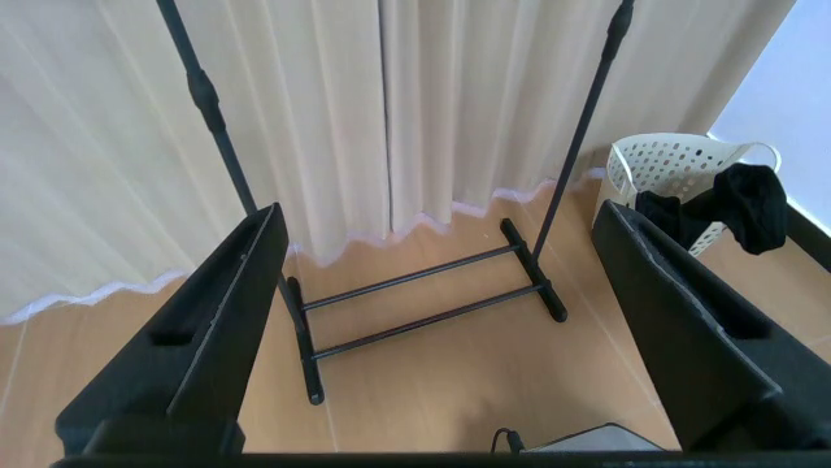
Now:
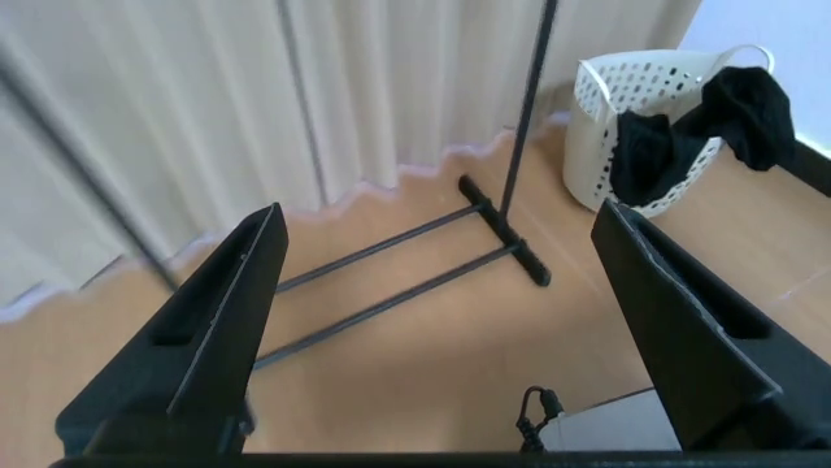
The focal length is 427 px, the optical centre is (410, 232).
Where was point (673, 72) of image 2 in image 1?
[698, 153]
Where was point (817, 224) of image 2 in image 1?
[817, 300]
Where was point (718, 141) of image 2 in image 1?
[720, 224]
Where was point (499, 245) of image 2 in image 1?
[528, 283]
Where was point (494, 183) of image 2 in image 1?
[531, 227]
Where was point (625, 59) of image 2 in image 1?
[656, 138]
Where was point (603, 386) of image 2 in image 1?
[597, 411]
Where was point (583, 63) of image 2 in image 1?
[614, 145]
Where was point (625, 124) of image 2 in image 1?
[641, 202]
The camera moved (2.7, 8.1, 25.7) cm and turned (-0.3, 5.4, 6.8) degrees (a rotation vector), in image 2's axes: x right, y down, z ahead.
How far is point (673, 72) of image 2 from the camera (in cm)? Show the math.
In image 1: (698, 153)
Lens distortion: small
Corrected for the turn = (698, 153) rotated by (0.3, -5.4, -6.8) degrees = (633, 126)
Shift in y = 126 - 72 = 54 px
Pixels from centre = 126 - 232 = -106 px
Depth = (focal length * move down - pixels from centre * move ahead) / shift = (427 * 8.1 - (-106) * 25.7) / 54 = (3458.7 - (-2724.2)) / 54 = 6182.9 / 54 = 114.5 cm
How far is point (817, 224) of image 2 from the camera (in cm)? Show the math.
In image 1: (817, 300)
Lens distortion: small
Corrected for the turn = (817, 300) rotated by (0.3, -5.4, -6.8) degrees = (751, 250)
Shift in x = 751 - 817 = -66 px
Pixels from centre = 751 - 410 = 341 px
Depth = (focal length * move right - pixels from centre * move ahead) / shift = (427 * 2.7 - 341 * 25.7) / (-66) = (1152.9 - 8763.7) / (-66) = -7610.8 / (-66) = 115.3 cm
